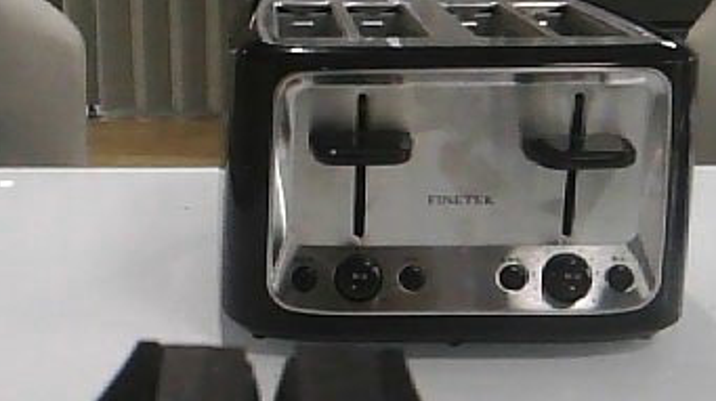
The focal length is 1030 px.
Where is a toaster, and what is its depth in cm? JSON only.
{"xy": [462, 169], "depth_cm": 56.0}
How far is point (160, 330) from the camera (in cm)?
61.9
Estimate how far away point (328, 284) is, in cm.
57.2
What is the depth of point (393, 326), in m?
0.576
